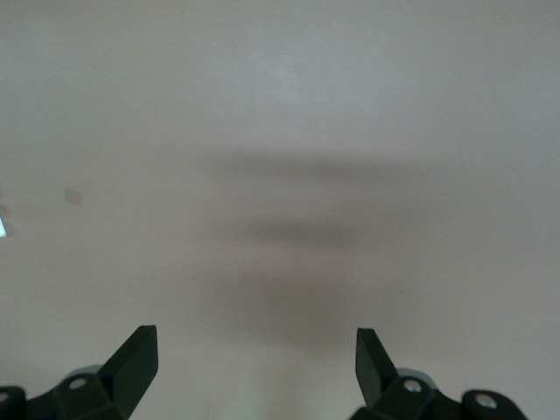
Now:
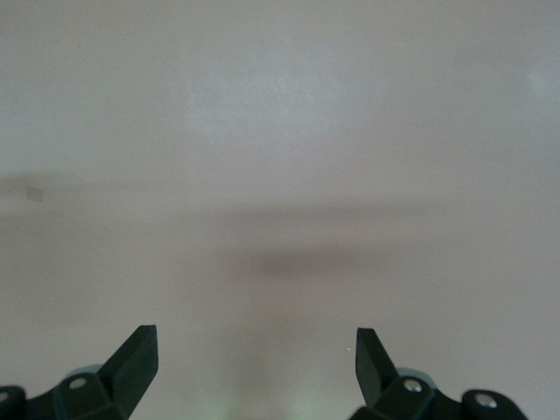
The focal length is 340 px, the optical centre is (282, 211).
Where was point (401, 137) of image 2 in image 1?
[491, 179]
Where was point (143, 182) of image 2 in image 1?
[193, 196]
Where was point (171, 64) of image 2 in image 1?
[240, 68]
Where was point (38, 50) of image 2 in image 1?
[89, 37]
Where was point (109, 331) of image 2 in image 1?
hidden
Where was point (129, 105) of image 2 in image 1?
[185, 110]
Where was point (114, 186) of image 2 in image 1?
[160, 198]
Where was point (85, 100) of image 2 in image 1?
[136, 99]
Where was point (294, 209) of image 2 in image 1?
[357, 244]
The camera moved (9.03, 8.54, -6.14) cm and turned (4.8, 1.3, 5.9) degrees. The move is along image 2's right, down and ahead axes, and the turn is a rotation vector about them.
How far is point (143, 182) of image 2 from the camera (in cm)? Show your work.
In image 1: (193, 196)
Lens distortion: small
With the camera's turn undone = (193, 196) rotated by (-4.8, -1.3, -5.9) degrees = (185, 234)
Shift in y = 234 − 182 = 52 px
Pixels from centre = 234 − 211 = 23 px
Depth = (focal length × move down − pixels from centre × move ahead) / shift = (340 × 8.54 − 23 × (-6.14)) / 52 = (2903.6 − (-141.22)) / 52 = 3044.82 / 52 = 58.6 cm
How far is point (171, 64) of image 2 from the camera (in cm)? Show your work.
In image 1: (240, 68)
Lens distortion: small
With the camera's turn undone = (240, 68) rotated by (-4.8, -1.3, -5.9) degrees = (221, 105)
Shift in x = 221 − 171 = 50 px
Pixels from centre = 221 − 282 = -61 px
Depth = (focal length × move right − pixels from centre × move ahead) / shift = (340 × 9.03 − (-61) × (-6.14)) / 50 = (3070.2 − 374.54) / 50 = 2695.66 / 50 = 53.9 cm
